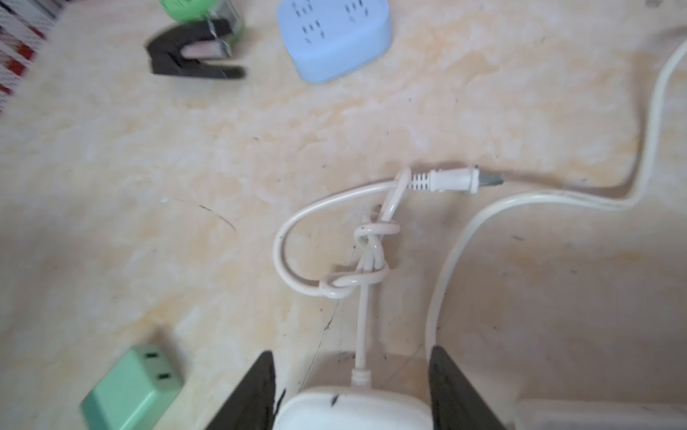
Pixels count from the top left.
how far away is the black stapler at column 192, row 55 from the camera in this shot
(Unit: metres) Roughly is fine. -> 0.29
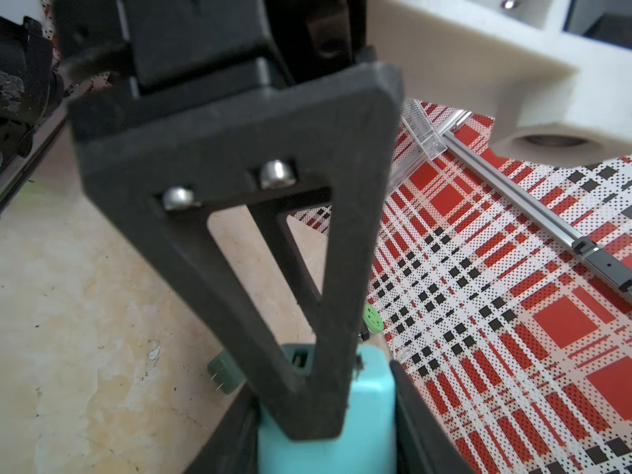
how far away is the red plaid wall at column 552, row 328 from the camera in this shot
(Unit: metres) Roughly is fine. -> 0.52
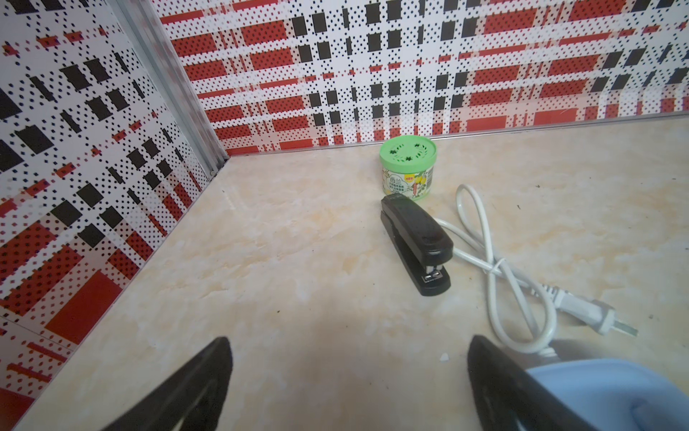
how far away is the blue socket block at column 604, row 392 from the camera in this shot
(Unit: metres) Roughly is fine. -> 0.13
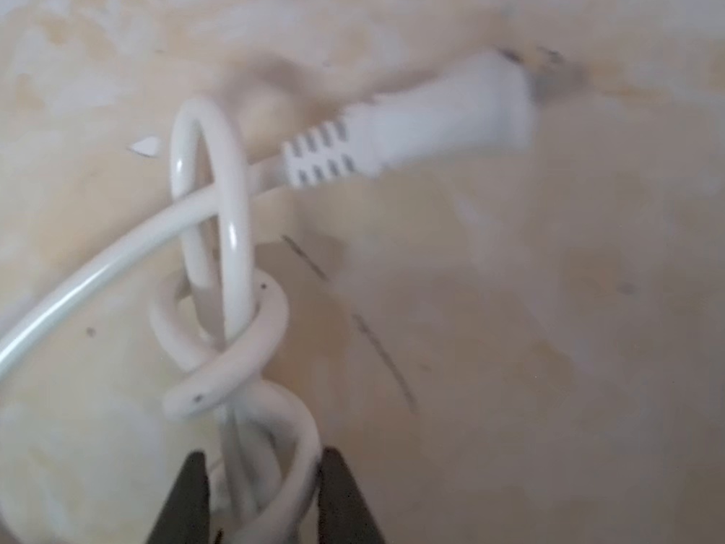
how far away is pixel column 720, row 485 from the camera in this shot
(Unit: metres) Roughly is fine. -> 0.12
